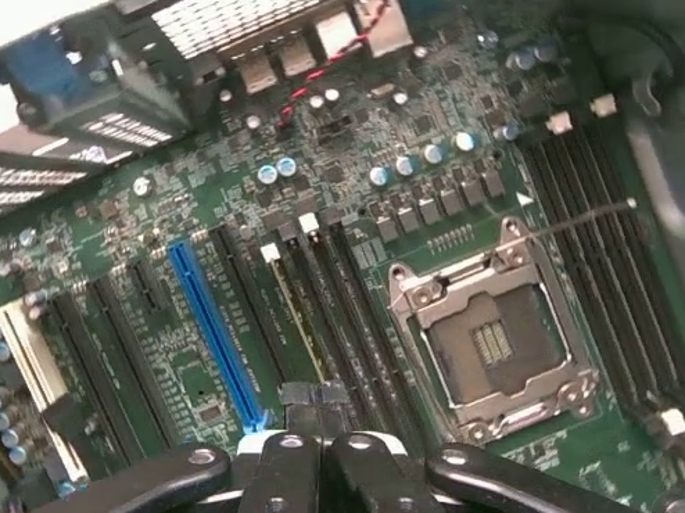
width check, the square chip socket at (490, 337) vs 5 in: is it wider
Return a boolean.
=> false
